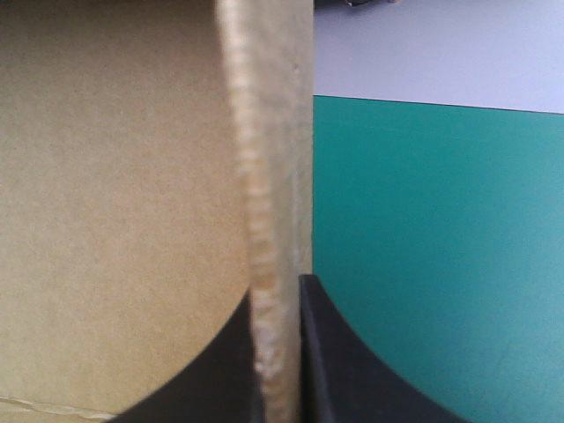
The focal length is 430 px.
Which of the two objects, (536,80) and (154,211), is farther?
(536,80)

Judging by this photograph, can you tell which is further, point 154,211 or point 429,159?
point 429,159

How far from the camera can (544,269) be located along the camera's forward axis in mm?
449

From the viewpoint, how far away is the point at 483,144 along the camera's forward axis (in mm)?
562

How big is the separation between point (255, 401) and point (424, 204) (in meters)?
0.53

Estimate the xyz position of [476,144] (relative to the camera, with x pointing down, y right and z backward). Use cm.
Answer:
(-6.1, 25.2, -56.6)

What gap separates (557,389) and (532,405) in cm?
2.6

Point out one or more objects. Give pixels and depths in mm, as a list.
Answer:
- teal-green cover (441, 265): 504 mm

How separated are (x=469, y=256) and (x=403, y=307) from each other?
9.4 cm

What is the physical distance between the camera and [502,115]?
57.0 cm

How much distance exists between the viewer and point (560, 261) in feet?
1.46

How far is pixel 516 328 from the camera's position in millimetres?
433

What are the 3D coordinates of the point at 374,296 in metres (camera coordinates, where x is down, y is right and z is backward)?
(0.127, 0.112, -0.525)

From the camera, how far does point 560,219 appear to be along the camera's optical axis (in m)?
0.47

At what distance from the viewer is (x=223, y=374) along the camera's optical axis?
72mm

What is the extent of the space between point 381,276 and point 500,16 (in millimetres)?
439

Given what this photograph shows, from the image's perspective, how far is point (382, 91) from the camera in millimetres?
702

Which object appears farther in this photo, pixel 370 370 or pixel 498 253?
pixel 498 253
